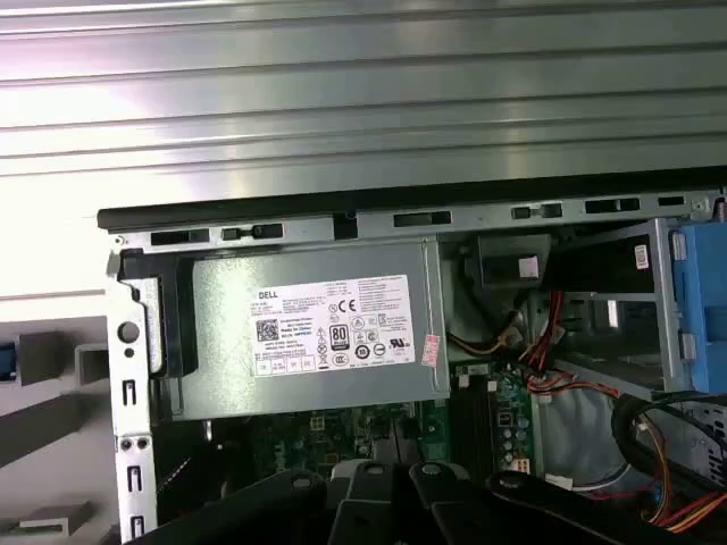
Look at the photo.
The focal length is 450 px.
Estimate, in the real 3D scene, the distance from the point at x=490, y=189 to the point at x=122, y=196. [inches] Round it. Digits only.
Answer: 12
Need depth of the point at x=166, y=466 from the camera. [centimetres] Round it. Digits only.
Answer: 21
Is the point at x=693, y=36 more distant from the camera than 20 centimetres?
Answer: yes
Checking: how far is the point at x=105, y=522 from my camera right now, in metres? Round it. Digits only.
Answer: 0.35
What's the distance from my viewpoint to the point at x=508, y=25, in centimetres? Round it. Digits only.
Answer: 38
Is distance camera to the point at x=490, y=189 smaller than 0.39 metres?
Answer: yes
